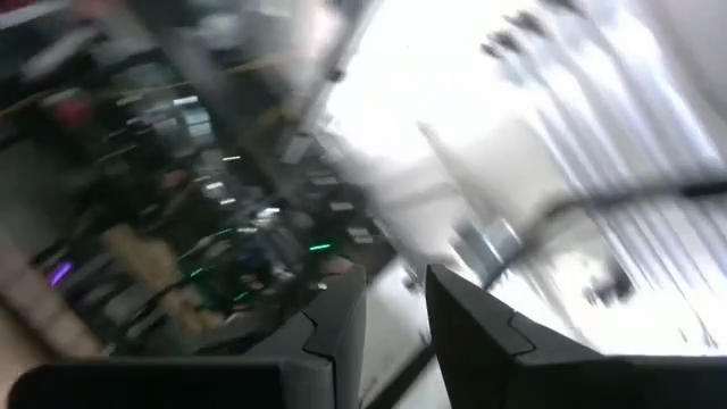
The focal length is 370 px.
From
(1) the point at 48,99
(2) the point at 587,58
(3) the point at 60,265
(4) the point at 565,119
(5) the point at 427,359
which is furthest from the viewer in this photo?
(1) the point at 48,99

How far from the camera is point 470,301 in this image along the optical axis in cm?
8.0

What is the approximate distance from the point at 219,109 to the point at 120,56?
1069 mm

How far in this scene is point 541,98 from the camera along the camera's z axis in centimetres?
170.1

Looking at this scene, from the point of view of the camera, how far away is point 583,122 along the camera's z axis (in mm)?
1627

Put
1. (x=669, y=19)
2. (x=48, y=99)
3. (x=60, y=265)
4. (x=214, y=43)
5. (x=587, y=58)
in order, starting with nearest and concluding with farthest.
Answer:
1. (x=669, y=19)
2. (x=587, y=58)
3. (x=60, y=265)
4. (x=48, y=99)
5. (x=214, y=43)

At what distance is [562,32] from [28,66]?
4448 millimetres

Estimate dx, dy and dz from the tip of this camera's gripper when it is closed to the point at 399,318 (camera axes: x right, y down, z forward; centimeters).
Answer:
(41.3, 137.8, 454.9)

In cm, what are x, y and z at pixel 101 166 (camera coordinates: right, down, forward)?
(-260.5, -41.3, 359.3)

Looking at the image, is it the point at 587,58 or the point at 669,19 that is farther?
the point at 587,58

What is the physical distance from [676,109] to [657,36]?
285 millimetres

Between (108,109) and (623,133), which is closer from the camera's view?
(623,133)

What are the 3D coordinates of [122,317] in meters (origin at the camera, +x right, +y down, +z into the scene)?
(-1.534, 0.688, 2.294)

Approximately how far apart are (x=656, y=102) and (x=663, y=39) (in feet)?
0.78

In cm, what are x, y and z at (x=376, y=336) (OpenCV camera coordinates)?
(13.2, 159.2, 455.3)

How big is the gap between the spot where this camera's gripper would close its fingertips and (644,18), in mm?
1587

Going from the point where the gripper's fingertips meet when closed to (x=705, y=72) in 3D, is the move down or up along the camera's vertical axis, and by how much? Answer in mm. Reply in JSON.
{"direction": "up", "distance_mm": 470}

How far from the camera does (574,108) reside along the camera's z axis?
1.61m

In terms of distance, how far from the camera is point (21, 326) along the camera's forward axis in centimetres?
59.1

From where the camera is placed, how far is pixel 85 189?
11.459ft

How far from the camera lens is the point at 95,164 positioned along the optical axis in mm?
3575

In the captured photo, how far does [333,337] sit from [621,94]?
5.810 feet

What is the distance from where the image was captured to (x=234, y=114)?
4.30 m

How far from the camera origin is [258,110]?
443.9 cm

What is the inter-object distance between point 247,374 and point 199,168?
439.5 cm

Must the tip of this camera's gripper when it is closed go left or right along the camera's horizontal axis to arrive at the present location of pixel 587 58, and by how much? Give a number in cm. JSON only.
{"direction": "right", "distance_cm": 86.5}

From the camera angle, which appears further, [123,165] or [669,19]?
[123,165]
